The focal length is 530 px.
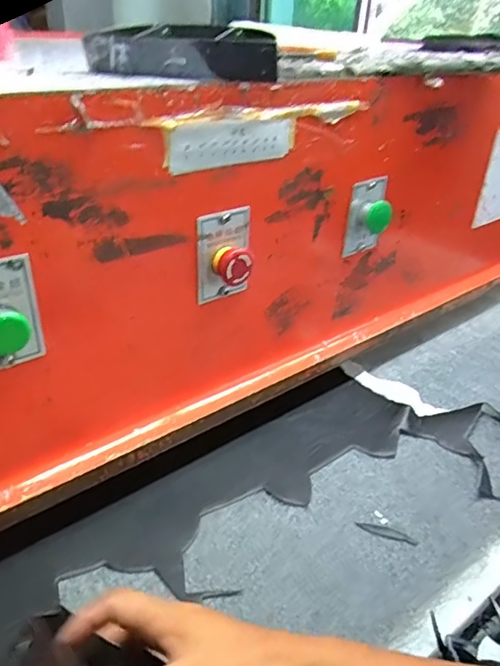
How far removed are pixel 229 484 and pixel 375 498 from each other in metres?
0.160

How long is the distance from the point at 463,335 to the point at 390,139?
1.342 ft

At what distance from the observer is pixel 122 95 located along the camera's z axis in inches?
15.29

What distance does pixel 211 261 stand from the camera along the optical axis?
0.515 metres

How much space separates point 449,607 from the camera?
1.587 ft

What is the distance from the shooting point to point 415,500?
23.02 inches

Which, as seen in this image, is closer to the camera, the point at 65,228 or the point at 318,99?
the point at 65,228

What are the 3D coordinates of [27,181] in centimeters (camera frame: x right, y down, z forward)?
(-15.6, -10.6, 37.3)

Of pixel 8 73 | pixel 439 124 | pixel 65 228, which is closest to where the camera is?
pixel 65 228

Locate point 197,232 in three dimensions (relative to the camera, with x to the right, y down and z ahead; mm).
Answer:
(-48, -93, 492)

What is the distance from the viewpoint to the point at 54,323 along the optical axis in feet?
1.436

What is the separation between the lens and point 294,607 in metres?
0.475

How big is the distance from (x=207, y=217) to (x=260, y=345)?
188mm

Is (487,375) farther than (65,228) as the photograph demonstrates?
Yes

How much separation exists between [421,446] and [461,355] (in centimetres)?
23.5

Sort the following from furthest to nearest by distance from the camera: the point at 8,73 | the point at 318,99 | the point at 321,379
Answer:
the point at 321,379, the point at 318,99, the point at 8,73

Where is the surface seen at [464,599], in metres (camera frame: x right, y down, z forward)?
(0.197, 0.245, 0.490)

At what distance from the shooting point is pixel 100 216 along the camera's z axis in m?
0.420

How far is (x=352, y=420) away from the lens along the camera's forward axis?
0.690m

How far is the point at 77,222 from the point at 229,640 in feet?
1.016

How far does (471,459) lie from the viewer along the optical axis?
2.077 feet

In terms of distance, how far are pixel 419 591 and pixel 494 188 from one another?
23.71 inches

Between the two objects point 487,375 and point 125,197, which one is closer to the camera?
point 125,197
